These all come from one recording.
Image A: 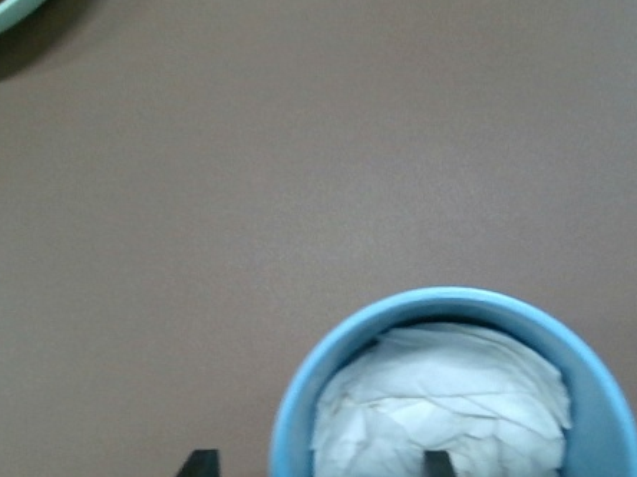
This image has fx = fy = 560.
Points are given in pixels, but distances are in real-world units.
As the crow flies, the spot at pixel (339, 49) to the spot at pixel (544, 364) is 16 cm.
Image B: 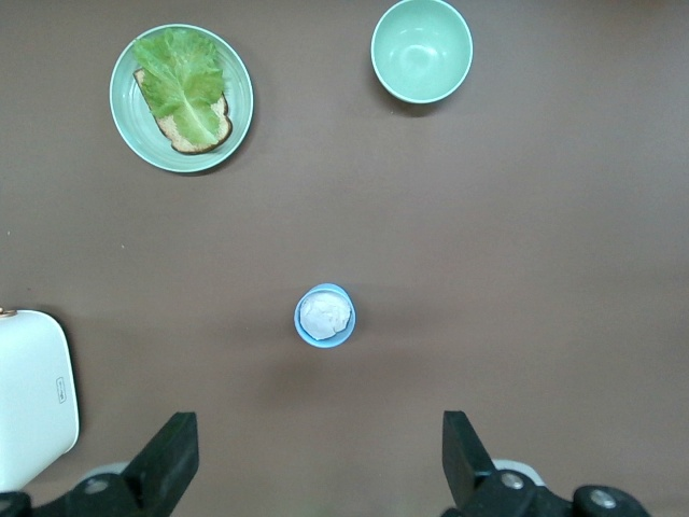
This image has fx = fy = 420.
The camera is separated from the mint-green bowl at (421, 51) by 58 cm.
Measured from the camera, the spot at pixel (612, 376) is 66 cm away.
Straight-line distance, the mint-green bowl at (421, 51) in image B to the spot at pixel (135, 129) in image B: 42 cm.
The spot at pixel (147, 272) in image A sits 24 cm from the camera.
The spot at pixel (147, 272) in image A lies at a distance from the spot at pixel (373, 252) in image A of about 10 cm.
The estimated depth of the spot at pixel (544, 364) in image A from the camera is 16 cm.
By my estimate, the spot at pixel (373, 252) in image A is 23 cm from the camera.
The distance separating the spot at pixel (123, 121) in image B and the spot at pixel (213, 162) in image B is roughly 14 cm.
